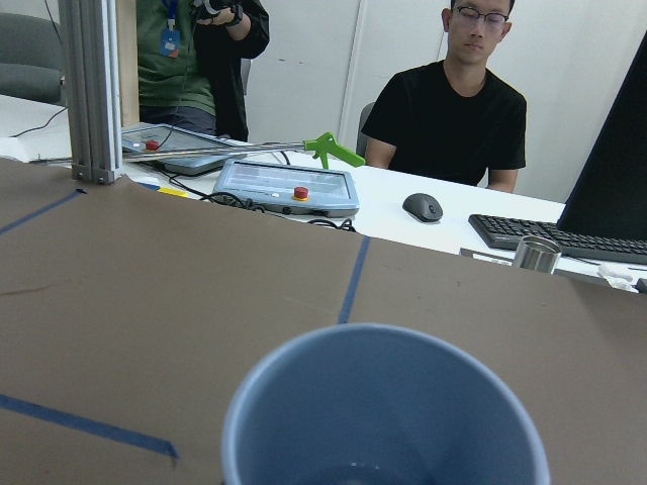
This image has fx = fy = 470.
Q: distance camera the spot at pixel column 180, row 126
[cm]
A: Approximately 150.3 cm
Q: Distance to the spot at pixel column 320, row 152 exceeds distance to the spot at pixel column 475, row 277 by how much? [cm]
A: Approximately 50.3 cm
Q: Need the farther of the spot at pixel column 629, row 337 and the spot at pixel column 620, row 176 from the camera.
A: The spot at pixel column 620, row 176
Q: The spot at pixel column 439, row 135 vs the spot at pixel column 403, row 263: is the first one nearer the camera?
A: No
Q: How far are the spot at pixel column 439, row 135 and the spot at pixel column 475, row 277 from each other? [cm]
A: Approximately 93.5 cm
